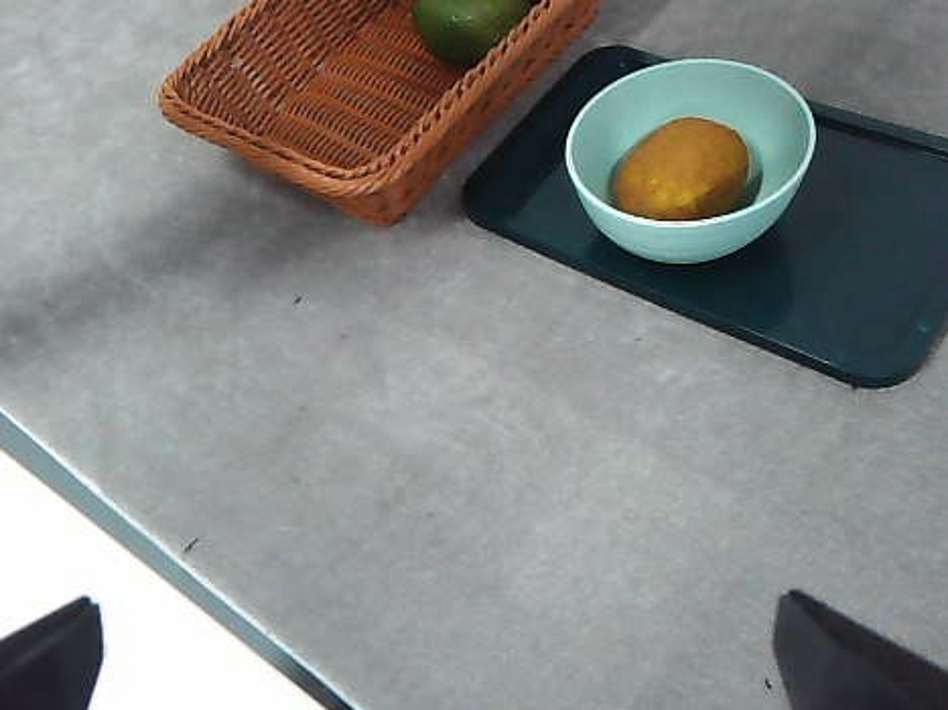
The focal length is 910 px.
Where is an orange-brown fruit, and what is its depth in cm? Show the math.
Position in the image: (681, 167)
Endpoints: (618, 168), (750, 168)
Size in the image = 750 - 618 = 132 px
Actual size ≈ 6.5 cm
Distance = focal length × actual size / size in the image = 910 × 6.5 / 132 = 44.8 cm
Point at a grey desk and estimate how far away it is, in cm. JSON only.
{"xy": [443, 447], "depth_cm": 45.6}
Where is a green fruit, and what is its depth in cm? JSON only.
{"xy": [469, 11], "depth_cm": 55.2}
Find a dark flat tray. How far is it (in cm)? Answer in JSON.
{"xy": [879, 264], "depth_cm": 45.9}
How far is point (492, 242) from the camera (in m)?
0.525
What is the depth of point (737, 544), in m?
0.399
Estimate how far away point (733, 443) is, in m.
0.425
